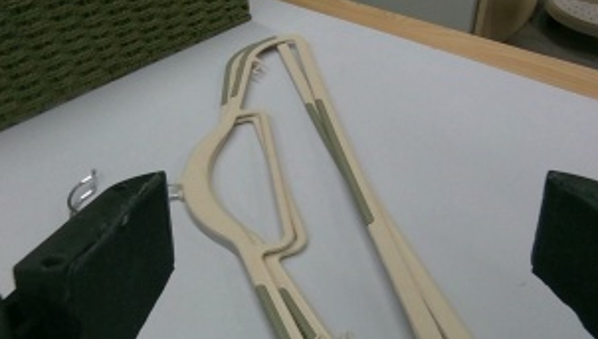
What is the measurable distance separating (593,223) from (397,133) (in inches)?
10.92

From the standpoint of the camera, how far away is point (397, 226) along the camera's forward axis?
27.9 centimetres

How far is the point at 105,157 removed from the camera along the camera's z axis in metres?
0.35

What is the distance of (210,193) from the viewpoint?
0.31 m

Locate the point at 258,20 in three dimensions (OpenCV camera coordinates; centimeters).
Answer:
(-5.0, -18.6, 53.8)

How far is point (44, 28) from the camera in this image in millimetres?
382

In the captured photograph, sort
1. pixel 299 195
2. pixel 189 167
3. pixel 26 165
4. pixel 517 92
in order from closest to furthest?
pixel 299 195
pixel 189 167
pixel 26 165
pixel 517 92

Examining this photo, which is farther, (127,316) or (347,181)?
(347,181)

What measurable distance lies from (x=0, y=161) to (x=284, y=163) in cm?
23.6

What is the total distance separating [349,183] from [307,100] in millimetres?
115

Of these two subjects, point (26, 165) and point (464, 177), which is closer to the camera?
point (464, 177)

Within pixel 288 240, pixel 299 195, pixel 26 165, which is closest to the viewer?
pixel 288 240

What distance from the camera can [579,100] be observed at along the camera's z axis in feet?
1.20

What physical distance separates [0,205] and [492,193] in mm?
354

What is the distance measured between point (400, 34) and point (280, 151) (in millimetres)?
273

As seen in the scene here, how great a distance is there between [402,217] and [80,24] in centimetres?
33.9

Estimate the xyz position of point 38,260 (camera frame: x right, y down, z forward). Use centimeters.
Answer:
(-3.8, 1.3, 6.4)

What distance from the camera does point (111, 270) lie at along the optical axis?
2.84 inches

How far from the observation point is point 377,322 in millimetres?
232

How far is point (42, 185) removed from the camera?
0.34 metres

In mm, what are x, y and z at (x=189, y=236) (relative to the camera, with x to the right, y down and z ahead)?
(-72, 44, 286)

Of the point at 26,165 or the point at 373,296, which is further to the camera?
the point at 26,165

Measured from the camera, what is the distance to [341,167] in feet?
1.06
